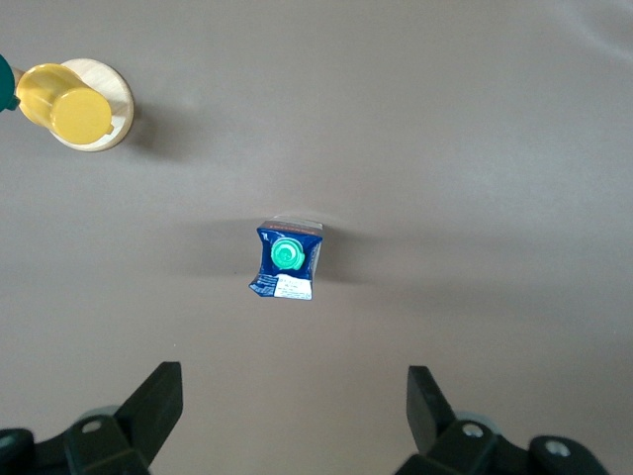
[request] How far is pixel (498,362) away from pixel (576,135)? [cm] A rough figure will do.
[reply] 38 centimeters or so.
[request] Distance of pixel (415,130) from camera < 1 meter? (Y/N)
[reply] Y.
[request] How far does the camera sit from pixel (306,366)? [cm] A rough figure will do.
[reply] 62 centimeters from the camera.
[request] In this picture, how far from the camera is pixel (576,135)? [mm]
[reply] I'd estimate 579 millimeters.
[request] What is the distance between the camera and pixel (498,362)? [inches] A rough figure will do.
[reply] Close to 25 inches.
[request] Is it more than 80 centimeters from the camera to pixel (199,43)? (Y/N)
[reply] N.
